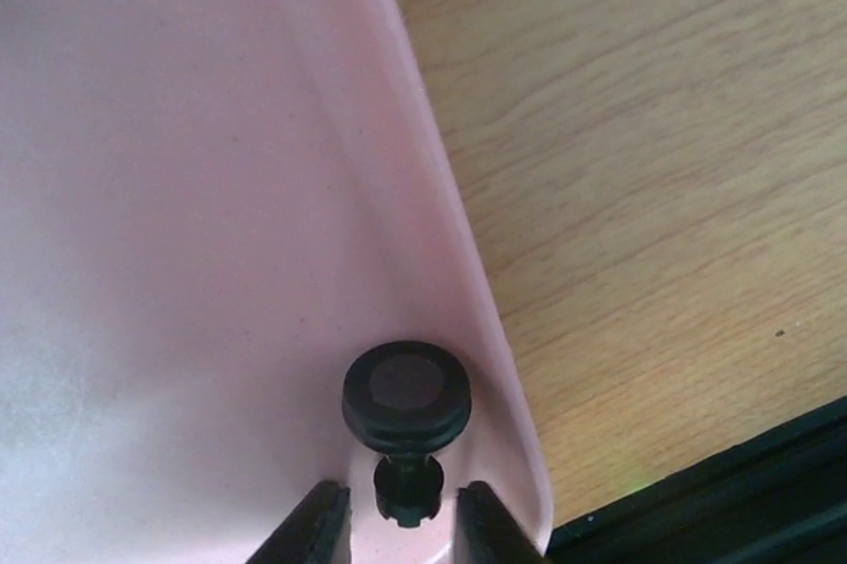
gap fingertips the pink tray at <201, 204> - 2.4 inches.
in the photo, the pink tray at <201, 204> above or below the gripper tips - Above.
